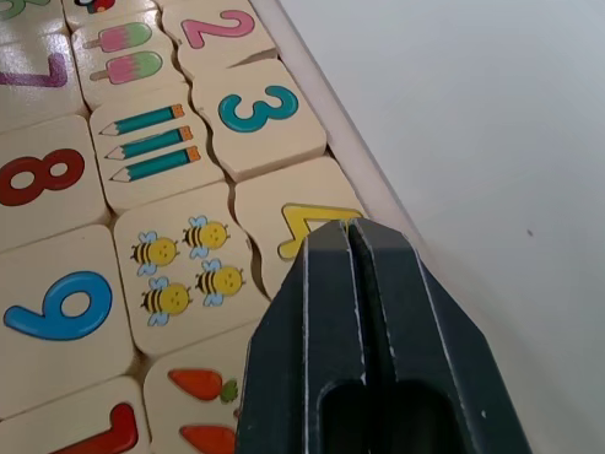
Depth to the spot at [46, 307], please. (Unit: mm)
99 millimeters

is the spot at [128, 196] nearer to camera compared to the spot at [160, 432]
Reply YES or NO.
NO

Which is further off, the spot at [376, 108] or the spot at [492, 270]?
the spot at [376, 108]

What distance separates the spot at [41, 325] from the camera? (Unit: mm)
97 millimeters

